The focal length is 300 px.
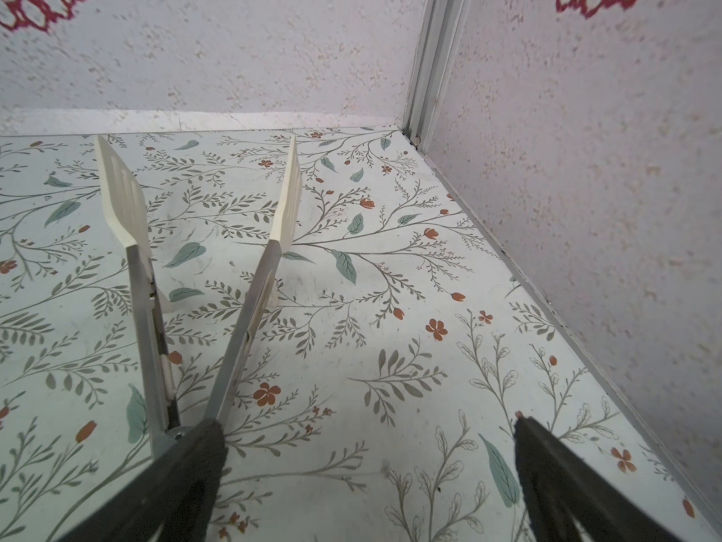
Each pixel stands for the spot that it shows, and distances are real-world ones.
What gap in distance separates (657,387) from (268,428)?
11.96 inches

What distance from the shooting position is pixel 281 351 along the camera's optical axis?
21.0 centimetres

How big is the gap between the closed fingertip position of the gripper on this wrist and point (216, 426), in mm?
47

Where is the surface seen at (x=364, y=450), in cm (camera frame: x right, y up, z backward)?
(0.3, -9.7, -17.7)

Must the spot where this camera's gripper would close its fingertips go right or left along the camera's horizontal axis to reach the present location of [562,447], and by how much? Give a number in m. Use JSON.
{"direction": "right", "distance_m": 0.051}

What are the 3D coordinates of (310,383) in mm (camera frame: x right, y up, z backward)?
(-32, -67, -198)

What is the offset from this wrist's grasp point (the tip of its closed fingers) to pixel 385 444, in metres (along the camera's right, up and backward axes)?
(0.012, -0.047, -0.085)

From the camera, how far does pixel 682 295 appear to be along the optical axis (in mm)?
218

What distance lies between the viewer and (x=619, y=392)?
0.878 ft

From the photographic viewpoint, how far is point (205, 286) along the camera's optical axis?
23.5cm

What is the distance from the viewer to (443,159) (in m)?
0.47

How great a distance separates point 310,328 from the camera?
0.22 m

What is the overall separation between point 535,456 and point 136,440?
0.19 metres

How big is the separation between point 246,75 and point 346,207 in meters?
0.23

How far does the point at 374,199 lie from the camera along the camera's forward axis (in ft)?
1.09

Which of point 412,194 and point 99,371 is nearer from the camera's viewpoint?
point 99,371

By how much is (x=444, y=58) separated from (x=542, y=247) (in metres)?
0.28

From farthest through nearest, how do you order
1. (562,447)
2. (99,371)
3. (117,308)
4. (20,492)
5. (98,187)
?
(98,187) → (117,308) → (99,371) → (20,492) → (562,447)

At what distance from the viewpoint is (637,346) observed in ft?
0.82

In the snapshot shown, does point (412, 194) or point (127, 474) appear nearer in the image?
point (127, 474)

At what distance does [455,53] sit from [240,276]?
15.60 inches

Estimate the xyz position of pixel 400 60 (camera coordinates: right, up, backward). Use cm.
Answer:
(5.9, 29.0, -43.7)

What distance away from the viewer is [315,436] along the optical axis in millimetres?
179

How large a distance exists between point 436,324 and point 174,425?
177 millimetres

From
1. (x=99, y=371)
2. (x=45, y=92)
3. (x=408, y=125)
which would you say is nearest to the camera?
(x=99, y=371)

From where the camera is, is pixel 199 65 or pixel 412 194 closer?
pixel 412 194

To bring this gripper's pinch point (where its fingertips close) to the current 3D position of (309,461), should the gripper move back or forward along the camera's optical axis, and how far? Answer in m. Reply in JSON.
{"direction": "forward", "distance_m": 0.076}
